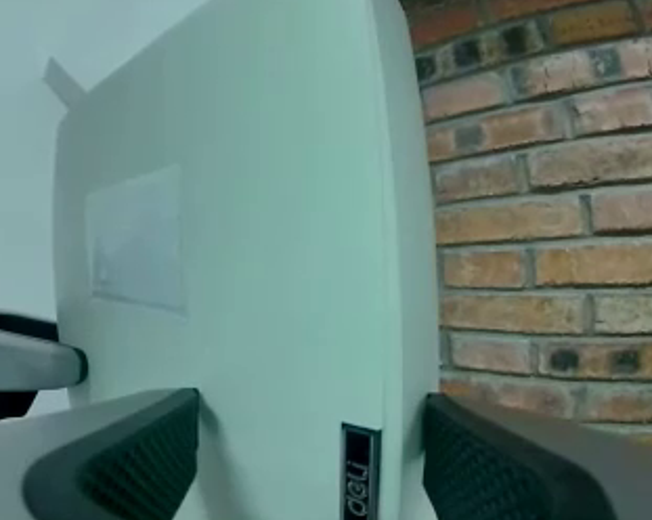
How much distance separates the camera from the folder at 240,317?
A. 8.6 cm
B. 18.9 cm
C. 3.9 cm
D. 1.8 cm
A
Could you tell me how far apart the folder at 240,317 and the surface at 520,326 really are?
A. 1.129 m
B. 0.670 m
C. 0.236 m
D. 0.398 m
D
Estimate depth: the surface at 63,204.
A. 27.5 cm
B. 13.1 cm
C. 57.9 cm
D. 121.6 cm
B
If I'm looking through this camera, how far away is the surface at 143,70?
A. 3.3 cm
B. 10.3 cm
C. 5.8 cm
B
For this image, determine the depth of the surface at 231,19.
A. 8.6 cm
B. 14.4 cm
A
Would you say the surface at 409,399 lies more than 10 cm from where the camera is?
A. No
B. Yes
A
